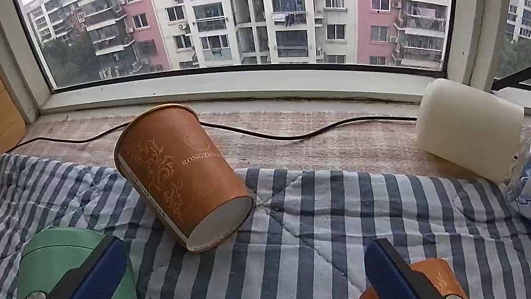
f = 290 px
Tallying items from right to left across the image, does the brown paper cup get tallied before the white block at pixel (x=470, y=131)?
No.
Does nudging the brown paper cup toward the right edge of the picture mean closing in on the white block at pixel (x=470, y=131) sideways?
Yes.
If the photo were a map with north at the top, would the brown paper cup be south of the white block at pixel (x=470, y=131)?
Yes.
